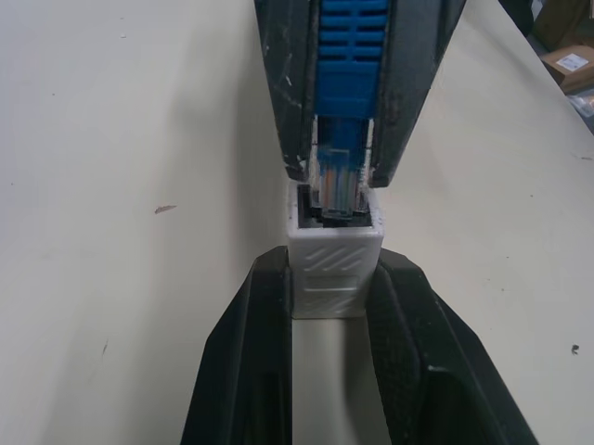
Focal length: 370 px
### How far does the camera sit from the white coupler located at (335, 264)?
approx. 3.2 inches

### depth from camera for the surface at (401, 95)
approx. 2.4 inches

### Give the depth of the surface at (143, 366) relative to the camera.
approx. 3.5 inches

### How much further from the camera does the surface at (83, 297) appear to be than the surface at (385, 82)?
approx. 1.6 inches

